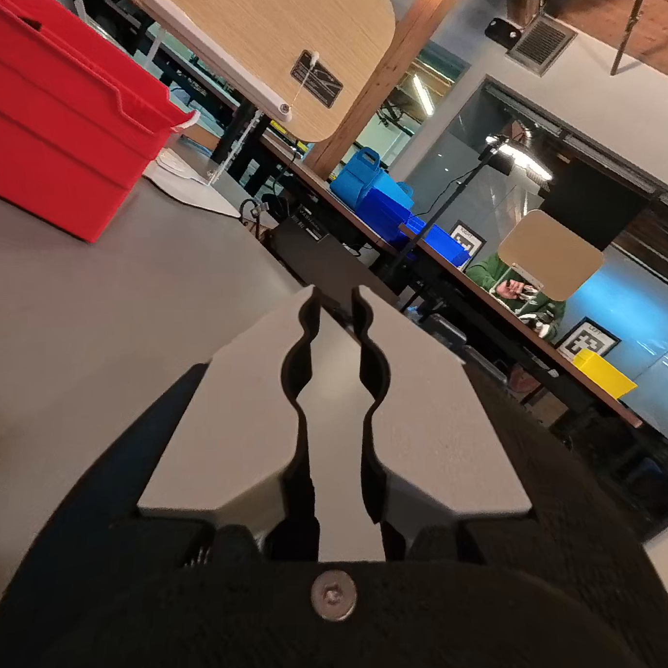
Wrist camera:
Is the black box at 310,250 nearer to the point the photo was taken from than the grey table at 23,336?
No.
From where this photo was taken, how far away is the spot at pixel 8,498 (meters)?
Approx. 0.134 meters.
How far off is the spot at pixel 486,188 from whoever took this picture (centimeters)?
Approx. 376.7 centimeters.
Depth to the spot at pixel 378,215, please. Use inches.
Approx. 77.0 inches.
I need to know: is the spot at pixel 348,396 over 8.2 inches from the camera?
Yes.
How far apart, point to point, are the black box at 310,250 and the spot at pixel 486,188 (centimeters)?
Approx. 368.1 centimeters.
